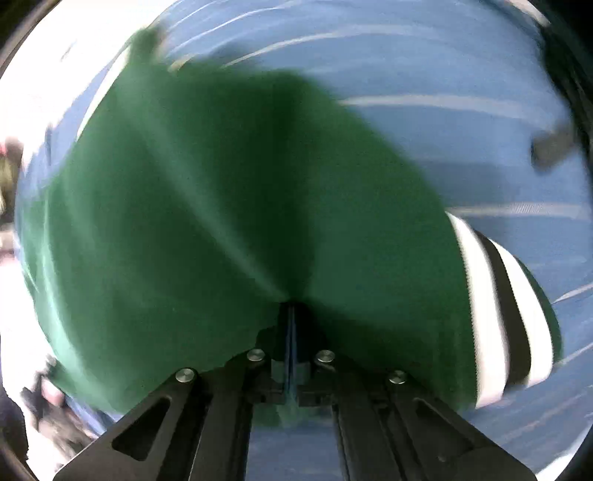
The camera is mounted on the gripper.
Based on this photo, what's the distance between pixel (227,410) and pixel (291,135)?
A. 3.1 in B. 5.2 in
B.
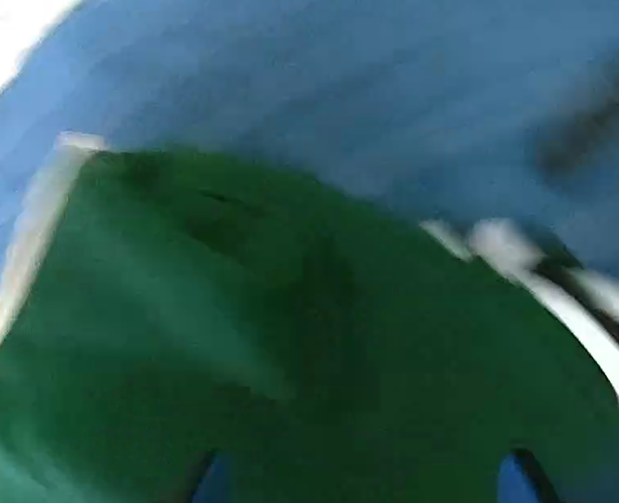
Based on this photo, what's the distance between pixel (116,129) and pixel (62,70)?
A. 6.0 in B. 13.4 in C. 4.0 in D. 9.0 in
C.
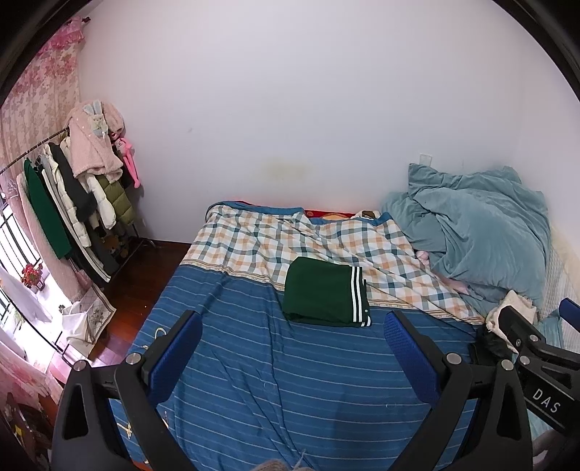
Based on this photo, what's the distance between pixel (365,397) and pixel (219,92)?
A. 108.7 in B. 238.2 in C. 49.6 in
C.
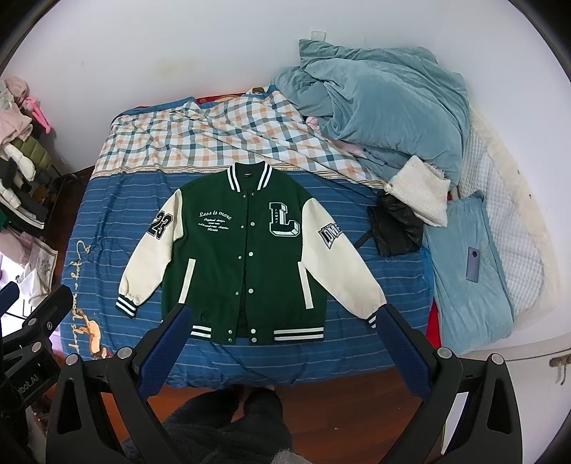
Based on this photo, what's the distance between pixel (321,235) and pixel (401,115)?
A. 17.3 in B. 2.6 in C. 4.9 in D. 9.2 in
A.
